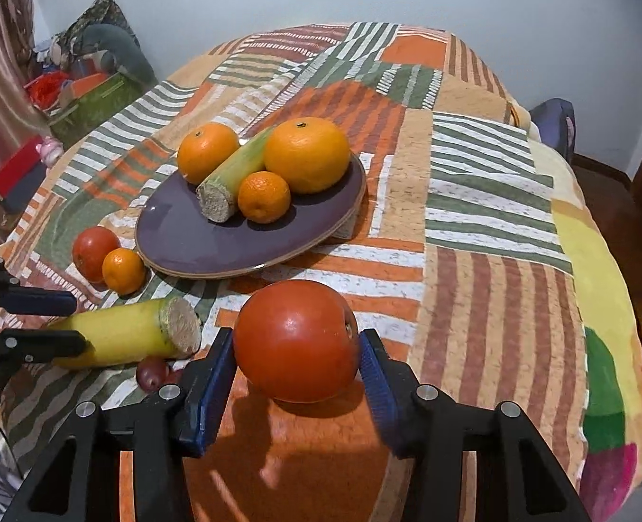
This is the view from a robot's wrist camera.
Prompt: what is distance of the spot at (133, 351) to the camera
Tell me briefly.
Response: Approximately 13cm.

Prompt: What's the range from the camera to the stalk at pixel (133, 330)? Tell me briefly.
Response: Around 13cm.

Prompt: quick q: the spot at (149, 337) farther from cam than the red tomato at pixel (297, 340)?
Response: Yes

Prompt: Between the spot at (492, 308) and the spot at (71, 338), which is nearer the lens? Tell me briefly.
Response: Going with the spot at (71, 338).

